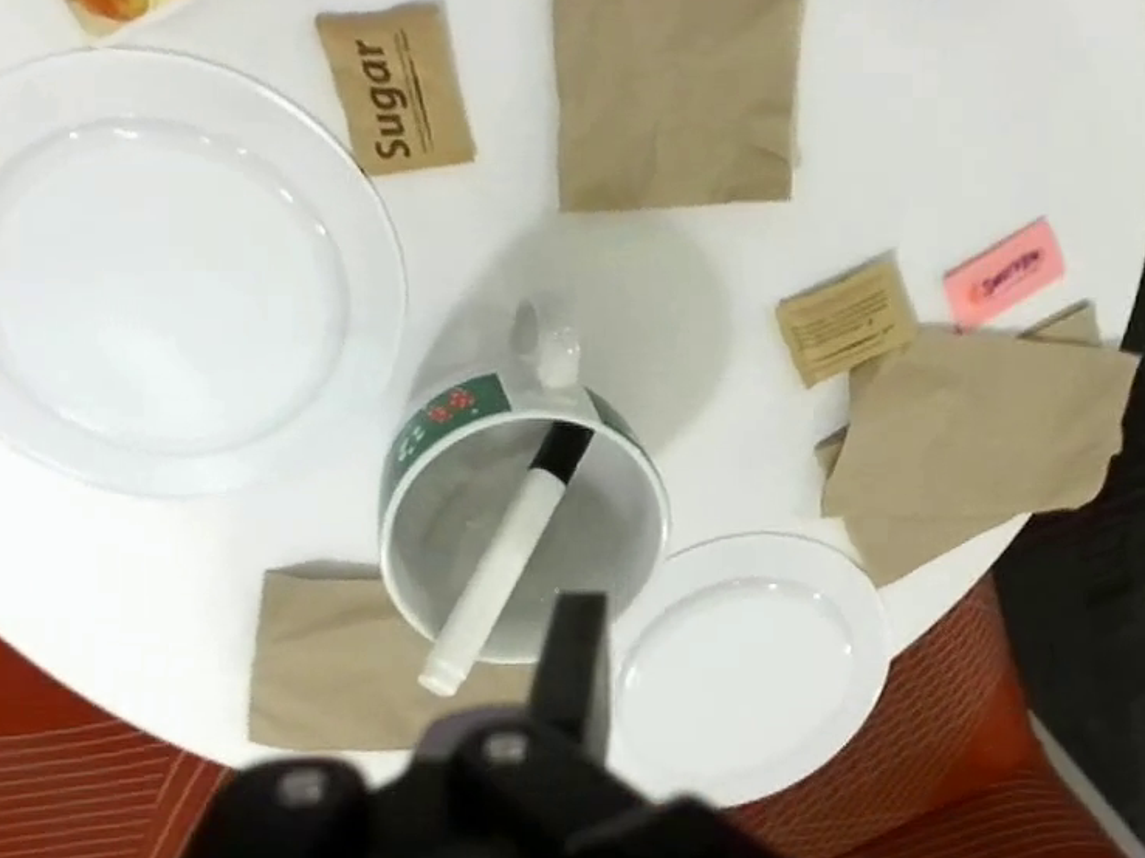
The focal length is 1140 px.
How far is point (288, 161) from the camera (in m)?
0.457
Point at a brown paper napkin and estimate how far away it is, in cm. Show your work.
Pixel: (671, 16)
Edge pixels: (557, 80), (795, 80)
Apparent size = 795 - 557 = 238 px
True size ≈ 10.4 cm
Distance = focal length · true size / apparent size = 1140 · 10.4 / 238 = 49.8 cm
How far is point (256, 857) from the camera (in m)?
0.097
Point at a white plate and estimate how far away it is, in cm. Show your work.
Pixel: (163, 287)
Edge pixels: (132, 491), (184, 57)
Apparent size = √((184 - 132)² + (491 - 57)²) = 437 px
True size ≈ 18.6 cm
Distance = focal length · true size / apparent size = 1140 · 18.6 / 437 = 48.5 cm
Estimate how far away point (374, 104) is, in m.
0.454
